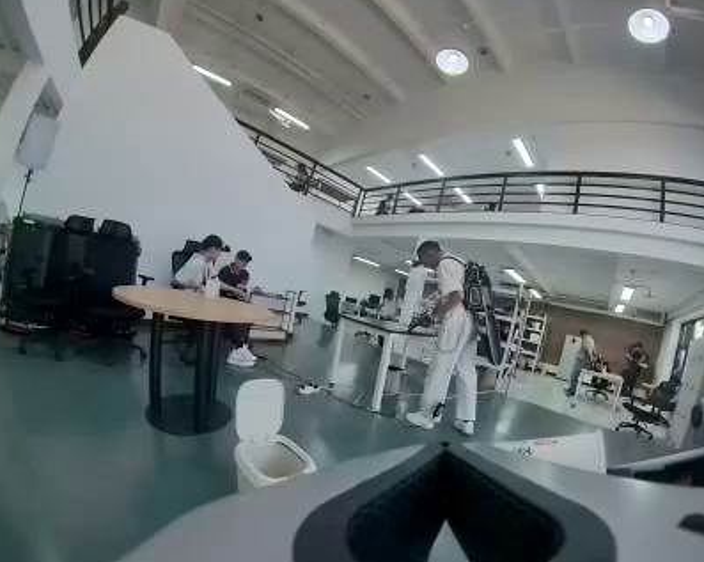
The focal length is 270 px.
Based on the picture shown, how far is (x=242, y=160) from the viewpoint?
147.71 inches

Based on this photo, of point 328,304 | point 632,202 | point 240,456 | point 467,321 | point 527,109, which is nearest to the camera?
point 240,456

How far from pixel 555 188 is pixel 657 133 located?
1.99 m

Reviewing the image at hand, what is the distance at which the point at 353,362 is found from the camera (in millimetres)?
3728

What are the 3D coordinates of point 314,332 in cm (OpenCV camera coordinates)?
(-75.0, 99.5, 537.1)

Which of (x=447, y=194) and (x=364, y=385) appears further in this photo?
(x=447, y=194)

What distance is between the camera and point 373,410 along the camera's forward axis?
219.3 centimetres

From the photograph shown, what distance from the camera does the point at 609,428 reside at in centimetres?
236.6

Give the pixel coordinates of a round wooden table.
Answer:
(201,305)

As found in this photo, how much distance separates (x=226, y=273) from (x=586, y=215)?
4557 mm

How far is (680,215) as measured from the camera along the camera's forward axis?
186.7 centimetres

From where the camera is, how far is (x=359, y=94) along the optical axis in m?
6.65

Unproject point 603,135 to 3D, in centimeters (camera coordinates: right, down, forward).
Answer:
(381.5, -261.9, 289.2)

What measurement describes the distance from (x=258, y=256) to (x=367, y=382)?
239.1 cm

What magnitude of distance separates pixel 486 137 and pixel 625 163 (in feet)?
9.91

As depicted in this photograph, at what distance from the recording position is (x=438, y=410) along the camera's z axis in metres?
1.98

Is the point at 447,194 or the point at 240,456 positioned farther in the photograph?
the point at 447,194

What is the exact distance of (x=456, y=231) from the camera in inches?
167.23
